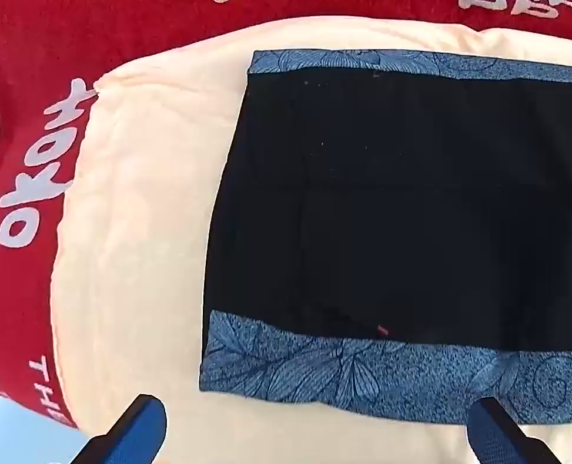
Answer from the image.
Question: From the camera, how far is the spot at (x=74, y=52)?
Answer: 395 mm

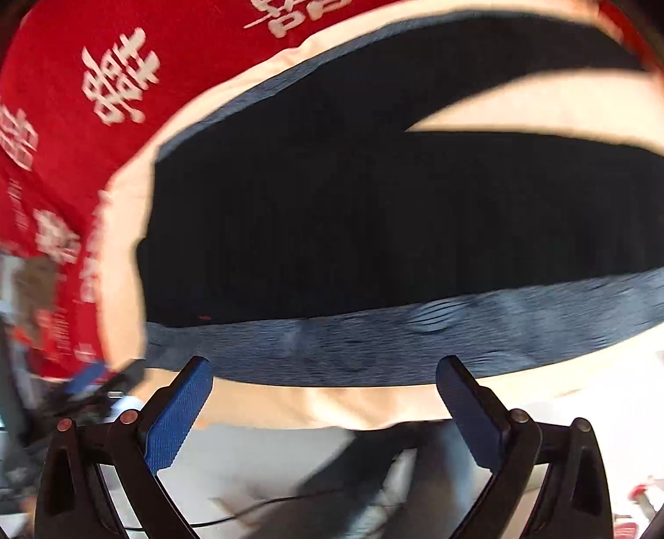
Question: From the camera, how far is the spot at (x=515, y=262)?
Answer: 145 mm

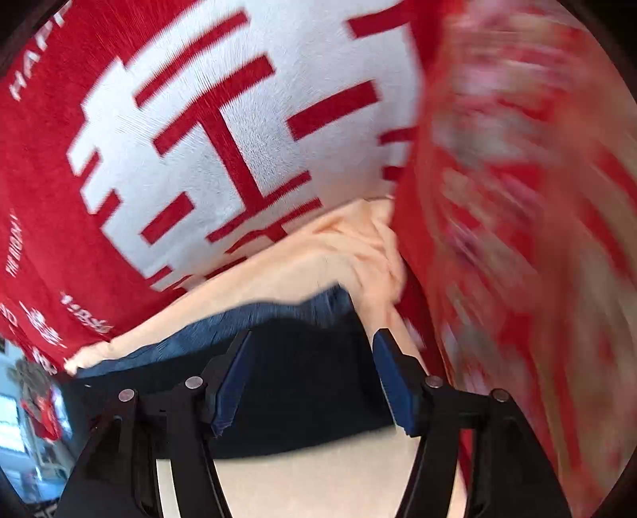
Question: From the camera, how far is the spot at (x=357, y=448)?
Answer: 170 mm

